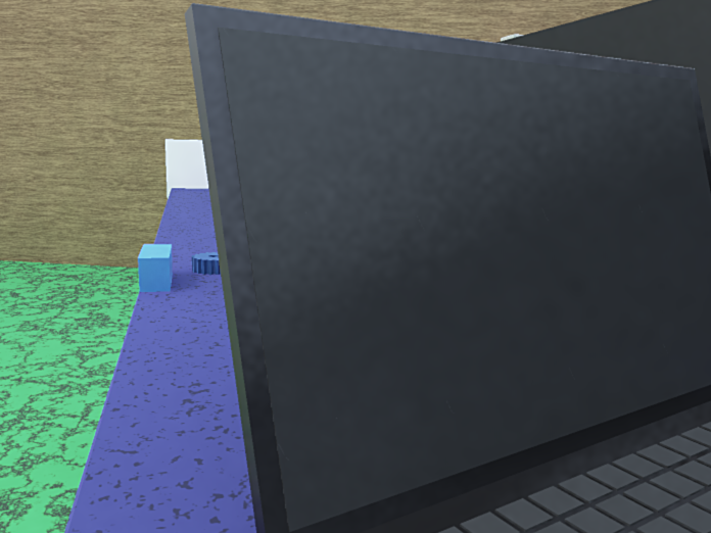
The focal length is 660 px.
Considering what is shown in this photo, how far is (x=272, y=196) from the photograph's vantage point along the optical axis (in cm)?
24.7

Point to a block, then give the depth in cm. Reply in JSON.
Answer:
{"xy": [155, 268], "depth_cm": 64.2}

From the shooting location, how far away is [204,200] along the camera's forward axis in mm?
1445

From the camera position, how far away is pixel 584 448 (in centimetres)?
32.1

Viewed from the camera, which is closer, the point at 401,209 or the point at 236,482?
the point at 401,209

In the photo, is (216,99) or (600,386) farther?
(600,386)

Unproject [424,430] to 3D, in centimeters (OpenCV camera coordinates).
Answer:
(2.8, 6.7, 27.1)

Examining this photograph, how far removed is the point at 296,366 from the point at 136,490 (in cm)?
11.2

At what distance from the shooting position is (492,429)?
29.1cm

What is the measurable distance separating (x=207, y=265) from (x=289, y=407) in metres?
0.510

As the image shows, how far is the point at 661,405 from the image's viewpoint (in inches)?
14.12

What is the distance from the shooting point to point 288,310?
0.245 metres

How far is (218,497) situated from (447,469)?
0.102 metres

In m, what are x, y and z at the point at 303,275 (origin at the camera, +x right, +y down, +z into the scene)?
(-0.020, 0.003, 0.250)

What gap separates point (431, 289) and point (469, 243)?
0.104ft

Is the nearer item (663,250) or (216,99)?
(216,99)

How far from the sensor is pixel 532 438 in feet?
0.994

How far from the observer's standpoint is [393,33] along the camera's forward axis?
0.955ft
